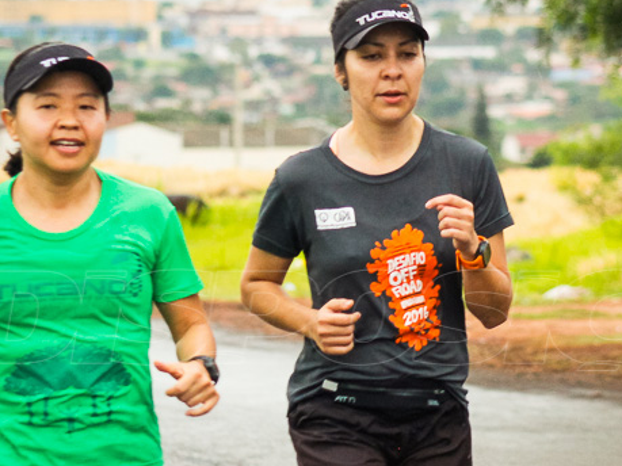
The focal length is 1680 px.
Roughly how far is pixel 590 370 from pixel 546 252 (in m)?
9.71

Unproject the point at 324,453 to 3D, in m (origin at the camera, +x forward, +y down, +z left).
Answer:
(4.13, 0.54, -0.03)

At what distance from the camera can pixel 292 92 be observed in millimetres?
57580

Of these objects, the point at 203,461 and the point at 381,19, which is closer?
the point at 381,19

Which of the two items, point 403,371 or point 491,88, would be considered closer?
point 403,371

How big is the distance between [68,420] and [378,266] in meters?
0.89

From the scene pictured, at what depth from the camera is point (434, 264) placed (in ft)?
13.7

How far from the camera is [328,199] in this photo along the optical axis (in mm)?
4248

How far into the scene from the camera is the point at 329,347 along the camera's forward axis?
4074 millimetres

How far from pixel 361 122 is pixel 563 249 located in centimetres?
1902

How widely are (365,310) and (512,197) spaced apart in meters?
22.6

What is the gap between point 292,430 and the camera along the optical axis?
14.2 ft

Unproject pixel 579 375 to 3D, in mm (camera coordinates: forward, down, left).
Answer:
(13035, 1111, -2086)

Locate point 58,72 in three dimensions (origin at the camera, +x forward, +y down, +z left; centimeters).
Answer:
(383, -37, 57)

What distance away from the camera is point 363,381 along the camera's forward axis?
13.6 feet

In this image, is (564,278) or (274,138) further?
(274,138)

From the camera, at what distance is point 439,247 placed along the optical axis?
4167mm

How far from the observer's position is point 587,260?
2254cm

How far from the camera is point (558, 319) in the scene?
16125mm

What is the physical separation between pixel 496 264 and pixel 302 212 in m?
0.51

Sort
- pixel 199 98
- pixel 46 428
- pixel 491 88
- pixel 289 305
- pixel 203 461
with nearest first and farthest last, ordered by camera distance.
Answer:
pixel 46 428 → pixel 289 305 → pixel 203 461 → pixel 491 88 → pixel 199 98

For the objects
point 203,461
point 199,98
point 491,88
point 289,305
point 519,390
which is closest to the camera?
point 289,305

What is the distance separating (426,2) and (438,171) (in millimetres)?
43517
